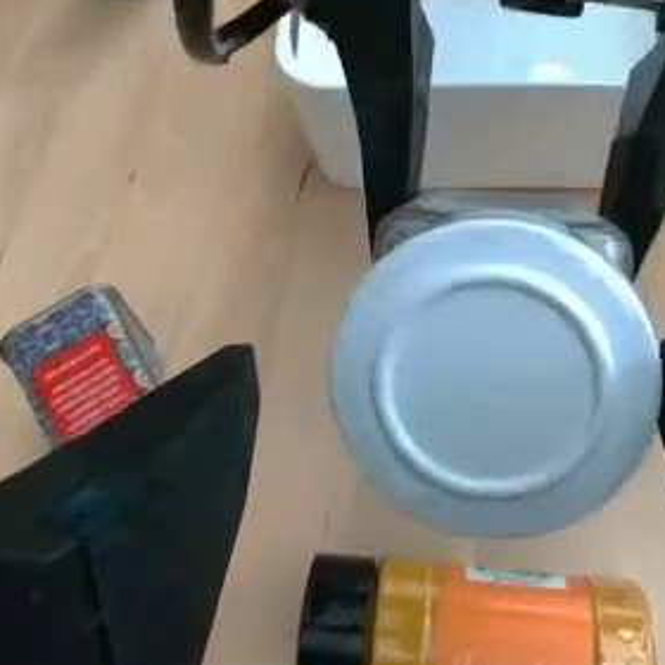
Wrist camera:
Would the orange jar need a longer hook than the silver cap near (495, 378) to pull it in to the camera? Yes
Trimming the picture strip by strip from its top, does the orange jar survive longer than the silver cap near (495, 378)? Yes
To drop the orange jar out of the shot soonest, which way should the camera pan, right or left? Left
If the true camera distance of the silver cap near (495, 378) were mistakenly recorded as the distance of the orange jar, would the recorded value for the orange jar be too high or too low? Too low
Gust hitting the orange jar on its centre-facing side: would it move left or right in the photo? Right
